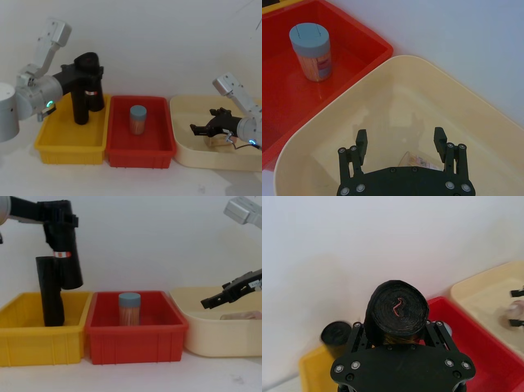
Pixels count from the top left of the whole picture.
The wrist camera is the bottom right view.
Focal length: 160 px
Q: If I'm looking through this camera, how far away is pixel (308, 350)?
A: Around 32.9 cm.
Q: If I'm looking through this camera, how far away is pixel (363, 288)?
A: Around 30.9 cm.
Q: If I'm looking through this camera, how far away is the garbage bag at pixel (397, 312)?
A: Around 11.7 cm.
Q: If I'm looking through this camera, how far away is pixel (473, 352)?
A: Around 39.4 cm.
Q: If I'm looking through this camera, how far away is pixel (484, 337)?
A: Around 35.7 cm.
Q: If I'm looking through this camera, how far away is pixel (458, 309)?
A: Around 41.2 cm.
